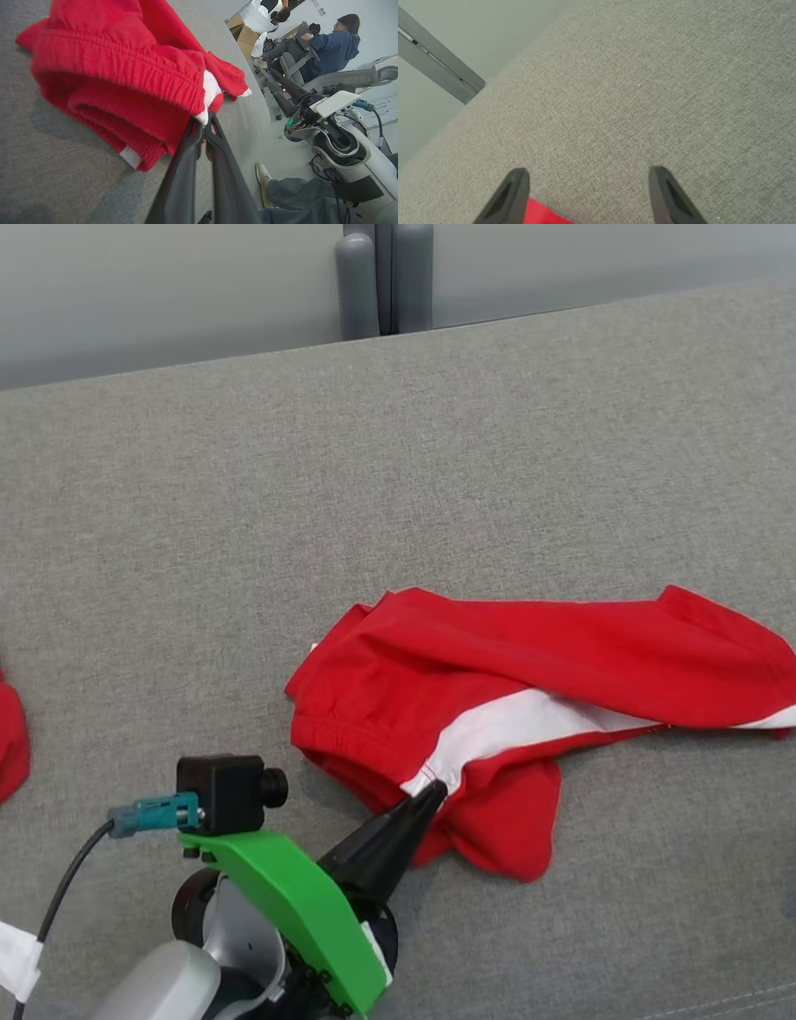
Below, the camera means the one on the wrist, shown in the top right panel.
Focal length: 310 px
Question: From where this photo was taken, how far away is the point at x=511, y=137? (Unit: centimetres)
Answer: roughly 25.2 centimetres

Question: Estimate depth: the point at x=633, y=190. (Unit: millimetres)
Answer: roughly 167 millimetres

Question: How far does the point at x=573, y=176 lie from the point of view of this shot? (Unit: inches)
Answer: roughly 7.6 inches

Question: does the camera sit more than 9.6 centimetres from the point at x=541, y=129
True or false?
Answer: true

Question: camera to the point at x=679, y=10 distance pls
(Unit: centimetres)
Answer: roughly 24.7 centimetres

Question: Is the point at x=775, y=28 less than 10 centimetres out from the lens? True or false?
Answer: false

